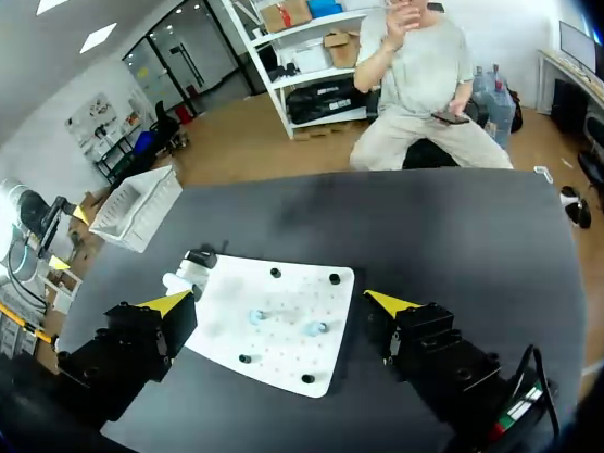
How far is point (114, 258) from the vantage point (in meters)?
0.496

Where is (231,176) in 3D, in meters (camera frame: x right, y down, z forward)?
(-0.635, -0.454, 1.995)

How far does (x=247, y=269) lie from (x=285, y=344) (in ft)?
0.419

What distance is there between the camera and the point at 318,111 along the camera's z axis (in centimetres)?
177.7

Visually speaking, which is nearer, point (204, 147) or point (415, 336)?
point (415, 336)

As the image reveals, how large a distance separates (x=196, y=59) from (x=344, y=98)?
11.252 ft

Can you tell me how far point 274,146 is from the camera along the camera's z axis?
2098 millimetres

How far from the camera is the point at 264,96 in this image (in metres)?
3.296

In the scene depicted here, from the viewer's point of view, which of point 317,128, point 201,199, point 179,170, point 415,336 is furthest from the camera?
point 179,170

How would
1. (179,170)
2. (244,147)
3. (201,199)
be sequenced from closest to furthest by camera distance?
(201,199), (244,147), (179,170)

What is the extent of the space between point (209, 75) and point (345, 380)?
15.605ft

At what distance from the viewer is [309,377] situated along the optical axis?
20.4 cm

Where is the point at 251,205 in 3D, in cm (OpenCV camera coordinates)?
(-9.5, -3.9, 42.6)

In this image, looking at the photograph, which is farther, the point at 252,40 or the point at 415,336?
the point at 252,40

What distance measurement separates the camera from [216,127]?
3078mm

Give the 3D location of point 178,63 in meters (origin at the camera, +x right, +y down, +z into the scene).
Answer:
(-2.385, -3.212, 3.197)

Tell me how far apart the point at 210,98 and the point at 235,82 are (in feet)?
2.335

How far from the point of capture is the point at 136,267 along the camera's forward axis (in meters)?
0.432

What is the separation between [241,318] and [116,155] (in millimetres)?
4437

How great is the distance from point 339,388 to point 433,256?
7.43 inches

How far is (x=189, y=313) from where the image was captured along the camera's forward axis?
0.094 m

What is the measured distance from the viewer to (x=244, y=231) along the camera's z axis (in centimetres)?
38.7

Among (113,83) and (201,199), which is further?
(113,83)
